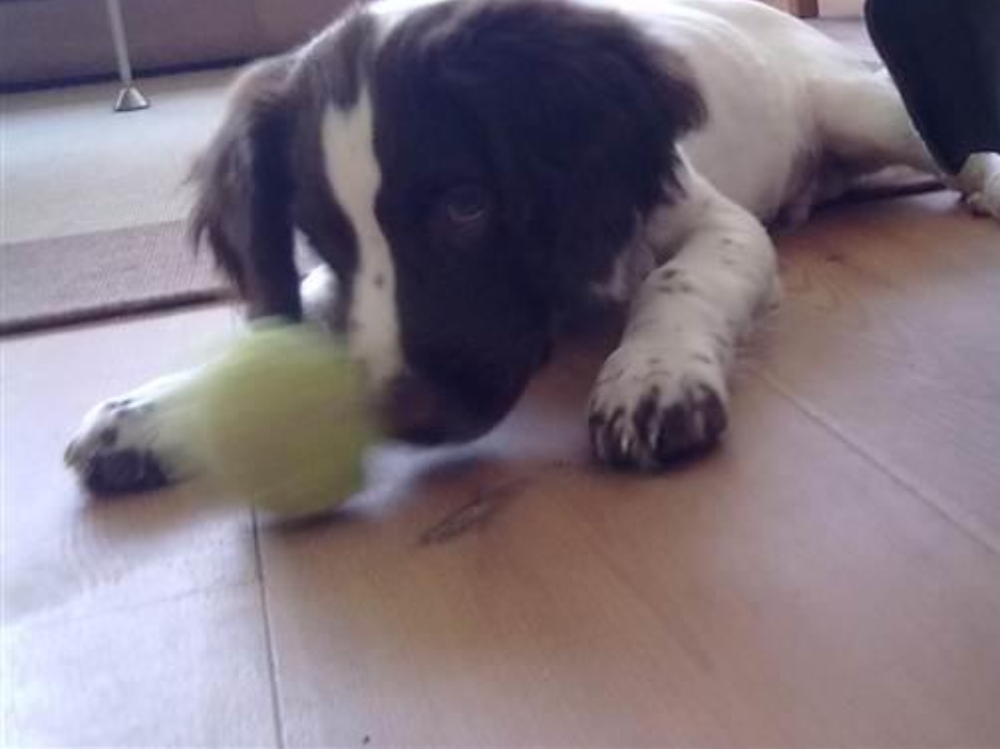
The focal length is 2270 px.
is the brown and white puppy located at (527, 201) closer than 42 cm to the camera
A. No
B. Yes
A.
From where this photo was taken, how far away is the yellow tennis ball located at (285, 420)?
A. 79.5 cm
B. 132.4 cm
C. 220.5 cm
D. 47.7 cm
A.
Would you say the surface at (764, 471) lies more than 50 cm from where the camera is?
A. No
B. Yes
B.
How far does the surface at (301, 422) lie from the point of view of this shot?
A. 239.1 cm
B. 414.7 cm
C. 137.9 cm
D. 79.5 cm
D.
What is the distance between the camera and the surface at (706, 527)?
A. 161.9 cm
B. 76.9 cm
B.
Depth reading at the surface at (450, 515)?
A. 55.6 cm
B. 116.0 cm
C. 80.3 cm
C.
Estimate how far the yellow tennis ball located at (285, 420) lies from the brown and white puppy located at (527, 201) in the physical scene.
A. 4.6 cm
B. 6.6 cm
C. 9.3 cm
D. 13.3 cm
D.
